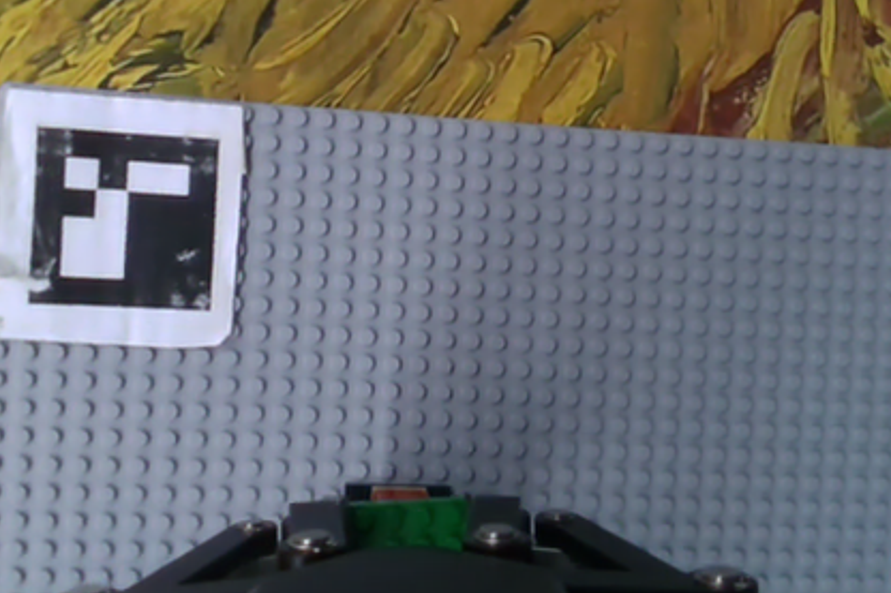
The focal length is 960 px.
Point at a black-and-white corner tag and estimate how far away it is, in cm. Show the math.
Pixel: (118, 161)
Opposite edges: (107, 344), (123, 94)
Span in pixels = √((123 - 107)² + (344 - 94)²) = 251 px
Physical span ≈ 7.1 cm
Distance from the camera = focal length · physical span / span in pixels = 960 · 7.1 / 251 = 27.2 cm
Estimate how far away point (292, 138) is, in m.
0.28
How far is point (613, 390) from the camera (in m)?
0.30
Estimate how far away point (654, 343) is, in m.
0.30
